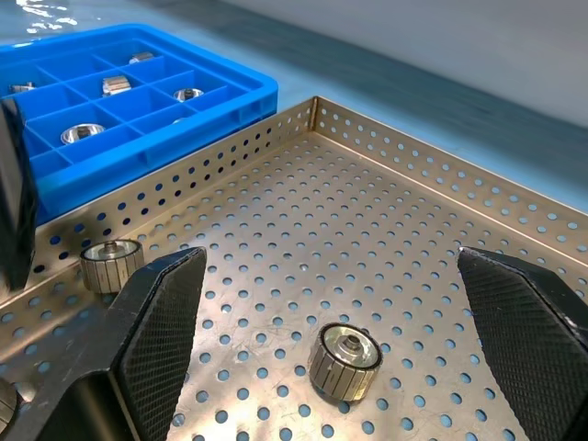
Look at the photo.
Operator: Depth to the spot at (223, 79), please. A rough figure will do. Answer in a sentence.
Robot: The depth of the spot at (223, 79) is 37 cm.
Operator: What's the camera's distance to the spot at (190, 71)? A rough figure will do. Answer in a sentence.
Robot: The camera is separated from the spot at (190, 71) by 39 cm.
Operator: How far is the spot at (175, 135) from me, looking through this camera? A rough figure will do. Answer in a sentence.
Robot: The picture puts the spot at (175, 135) at a depth of 26 cm.
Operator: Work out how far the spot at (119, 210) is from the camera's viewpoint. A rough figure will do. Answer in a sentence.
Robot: The picture puts the spot at (119, 210) at a depth of 25 cm.
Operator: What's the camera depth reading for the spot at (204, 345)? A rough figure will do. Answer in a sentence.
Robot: The distance from the camera to the spot at (204, 345) is 21 cm.
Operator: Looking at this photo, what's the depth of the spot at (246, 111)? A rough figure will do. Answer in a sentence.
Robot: The camera sees the spot at (246, 111) at a depth of 32 cm.
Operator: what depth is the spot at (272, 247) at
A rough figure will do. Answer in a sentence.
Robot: As far as I can tell, the spot at (272, 247) is 27 cm from the camera.
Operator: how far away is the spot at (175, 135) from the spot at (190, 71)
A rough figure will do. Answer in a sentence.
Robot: The segment joining the spot at (190, 71) and the spot at (175, 135) has a length of 16 cm.
